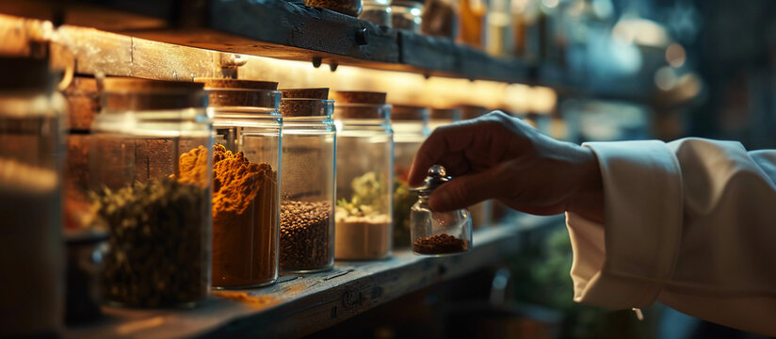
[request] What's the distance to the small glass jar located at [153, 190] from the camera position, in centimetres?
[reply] 78.0 centimetres.
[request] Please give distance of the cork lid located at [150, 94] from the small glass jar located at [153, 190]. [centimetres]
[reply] 7.1 centimetres.
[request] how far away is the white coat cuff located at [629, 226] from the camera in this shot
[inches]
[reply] 35.3 inches.
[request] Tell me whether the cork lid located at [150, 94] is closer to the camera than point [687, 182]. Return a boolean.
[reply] True
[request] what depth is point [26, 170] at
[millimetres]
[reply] 693 millimetres.
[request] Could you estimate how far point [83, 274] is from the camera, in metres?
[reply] 0.732 metres.
